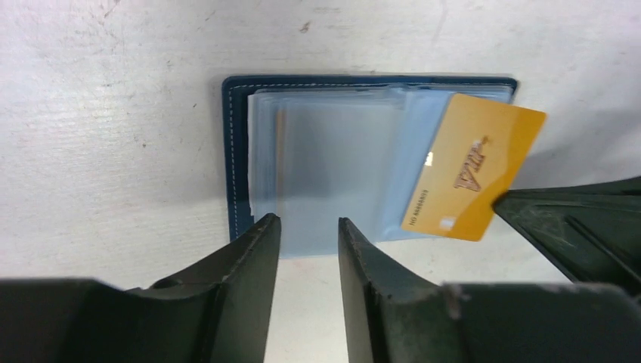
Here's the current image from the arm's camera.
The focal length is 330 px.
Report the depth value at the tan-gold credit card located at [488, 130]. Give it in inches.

6.9 inches

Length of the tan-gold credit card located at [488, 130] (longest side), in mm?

85 millimeters

